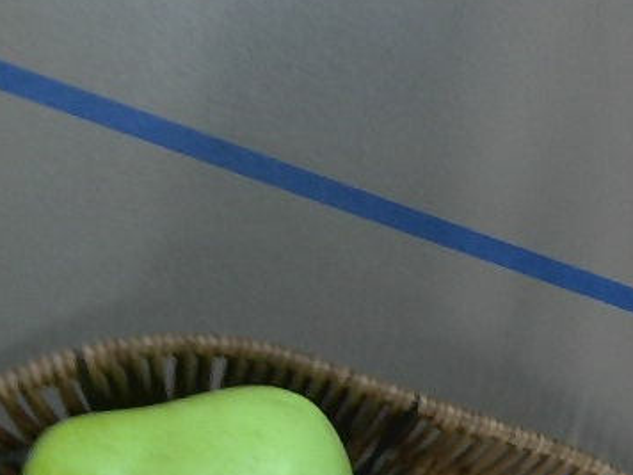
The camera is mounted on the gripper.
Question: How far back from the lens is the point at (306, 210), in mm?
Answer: 279 millimeters.

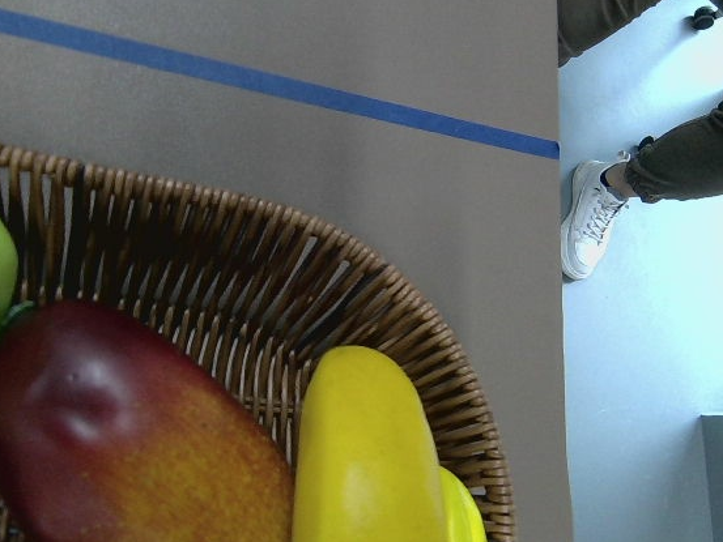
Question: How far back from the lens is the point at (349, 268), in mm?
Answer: 222 millimeters.

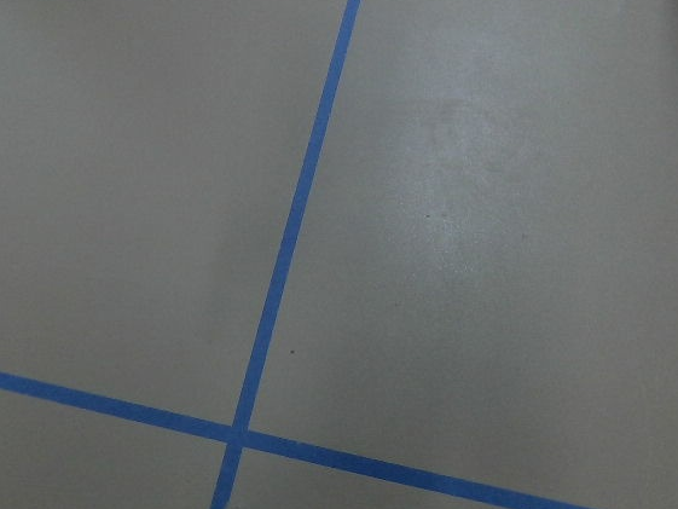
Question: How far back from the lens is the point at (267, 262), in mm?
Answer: 377 millimeters.

